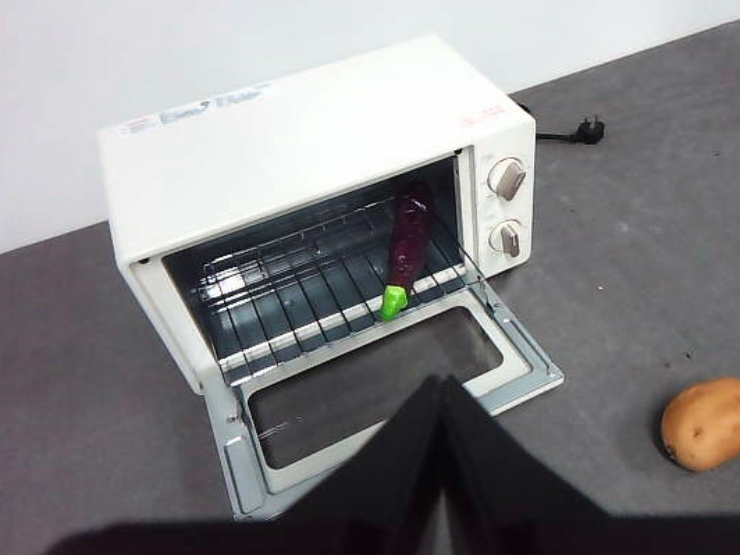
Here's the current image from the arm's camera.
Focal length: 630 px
(1) Does a band rising from the image's bottom edge touch the green cap at <394, 295> before it touches the potato?
Solution: no
(2) With pixel x growing to the right, is the x of the green cap at <394, 295> minus the x of the potato positive or negative?
Solution: negative
(3) If a banner gradually covered the image from the bottom up, which of the green cap at <394, 295> or the potato would be hidden first?
Solution: the potato
(4) If the camera image is displayed rotated a half-turn, which side, right or left, would the potato be on relative to the green cap at <394, 295>?
Solution: left
